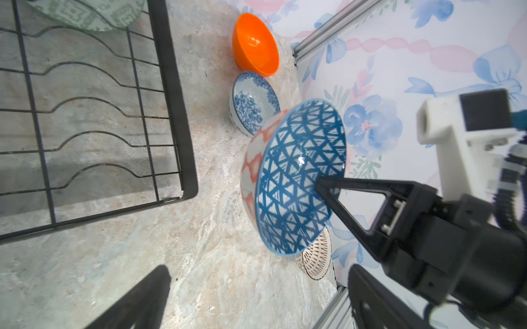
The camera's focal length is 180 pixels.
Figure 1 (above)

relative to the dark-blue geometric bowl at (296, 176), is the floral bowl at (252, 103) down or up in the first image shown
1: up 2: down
1: up
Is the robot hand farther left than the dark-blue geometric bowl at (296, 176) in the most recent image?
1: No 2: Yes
2: Yes
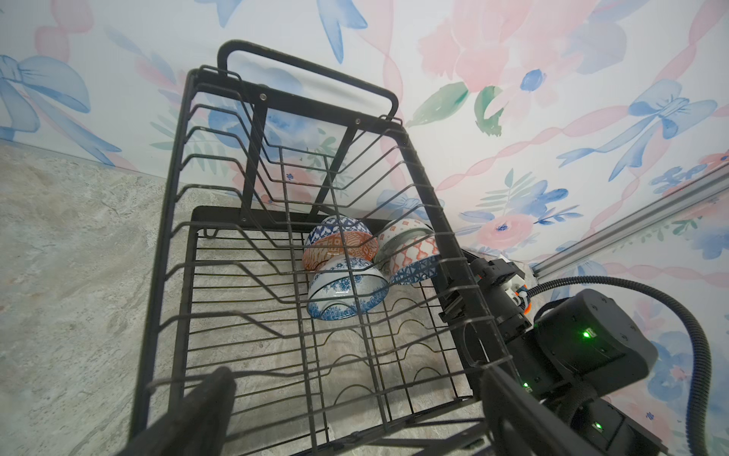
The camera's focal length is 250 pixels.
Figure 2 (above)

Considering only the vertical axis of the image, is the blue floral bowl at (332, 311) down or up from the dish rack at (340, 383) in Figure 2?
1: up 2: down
1: up
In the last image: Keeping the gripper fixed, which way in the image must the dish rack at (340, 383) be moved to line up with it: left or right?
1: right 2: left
1: right
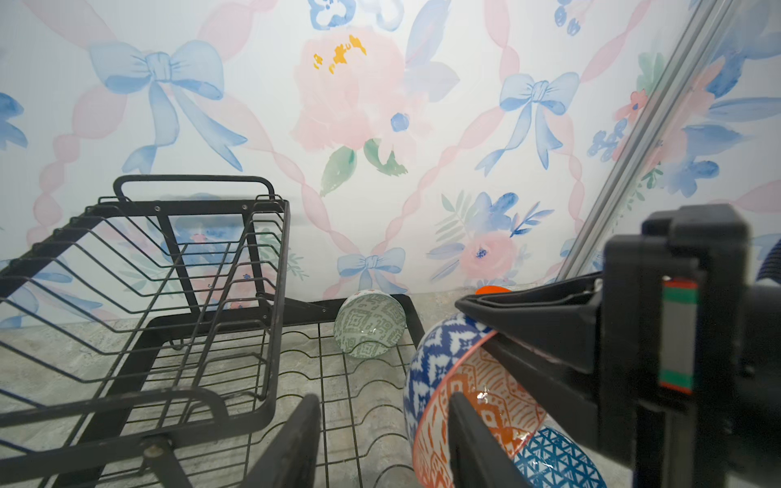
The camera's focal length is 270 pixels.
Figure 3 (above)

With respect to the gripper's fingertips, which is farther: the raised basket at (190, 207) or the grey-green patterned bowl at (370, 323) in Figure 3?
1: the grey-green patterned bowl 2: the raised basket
1: the grey-green patterned bowl
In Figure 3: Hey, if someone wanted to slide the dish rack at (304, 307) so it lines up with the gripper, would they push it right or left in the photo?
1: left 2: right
2: right
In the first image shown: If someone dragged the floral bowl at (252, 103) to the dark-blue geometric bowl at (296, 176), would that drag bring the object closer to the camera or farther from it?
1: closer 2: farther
1: closer
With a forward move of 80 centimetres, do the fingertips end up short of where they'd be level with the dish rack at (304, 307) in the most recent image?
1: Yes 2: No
2: No
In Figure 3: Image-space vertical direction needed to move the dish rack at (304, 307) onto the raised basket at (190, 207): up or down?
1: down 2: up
2: up
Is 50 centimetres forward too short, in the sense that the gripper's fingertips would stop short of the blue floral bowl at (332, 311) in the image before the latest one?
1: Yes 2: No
2: No
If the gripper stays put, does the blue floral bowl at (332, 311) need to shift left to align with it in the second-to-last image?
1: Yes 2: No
2: No
